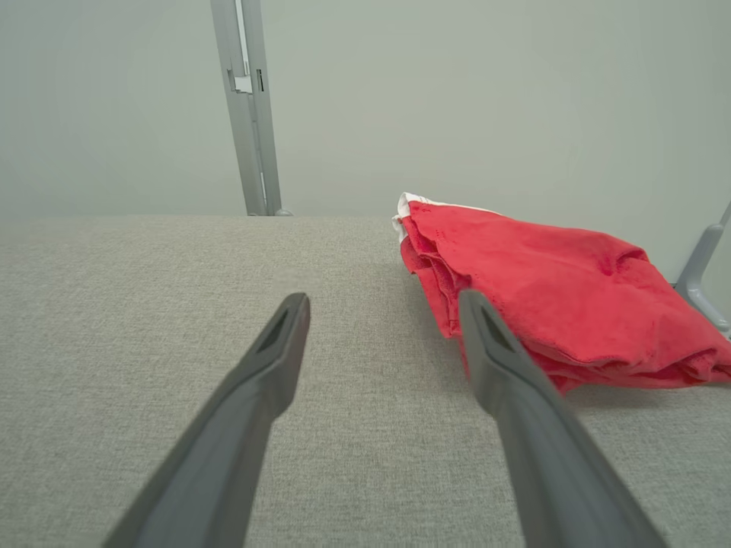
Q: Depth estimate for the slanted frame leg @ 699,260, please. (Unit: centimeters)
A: Around 84.8cm.
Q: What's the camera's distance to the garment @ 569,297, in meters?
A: 0.219m, roughly.
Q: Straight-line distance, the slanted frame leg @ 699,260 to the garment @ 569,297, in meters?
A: I get 0.918m.
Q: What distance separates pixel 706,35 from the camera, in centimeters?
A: It's about 57.7cm away.
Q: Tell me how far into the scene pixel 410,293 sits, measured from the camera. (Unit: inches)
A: Close to 12.4in.
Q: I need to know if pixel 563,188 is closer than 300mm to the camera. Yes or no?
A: No
